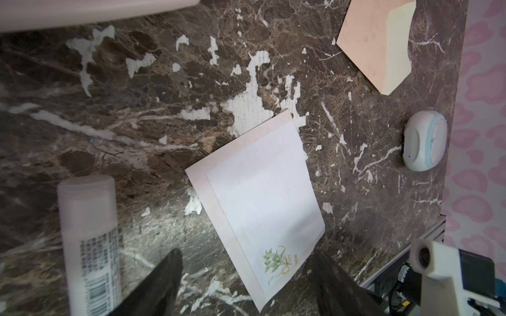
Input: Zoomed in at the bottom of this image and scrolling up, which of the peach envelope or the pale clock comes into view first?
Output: The pale clock
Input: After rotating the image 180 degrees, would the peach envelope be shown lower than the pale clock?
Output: Yes
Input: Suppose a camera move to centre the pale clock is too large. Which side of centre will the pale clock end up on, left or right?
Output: Left
